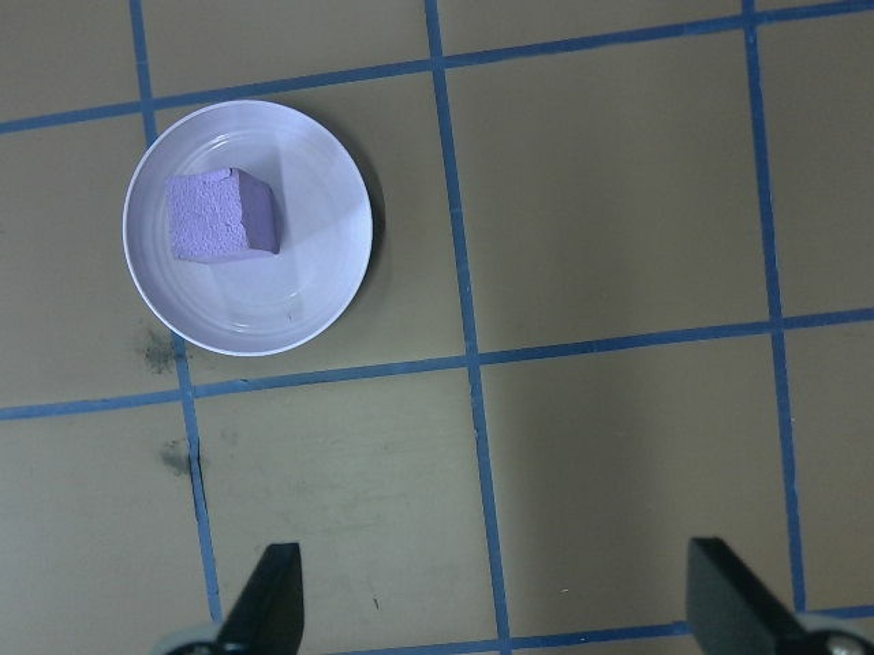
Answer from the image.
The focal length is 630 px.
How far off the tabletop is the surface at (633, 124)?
0 cm

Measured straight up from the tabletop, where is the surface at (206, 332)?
2 cm

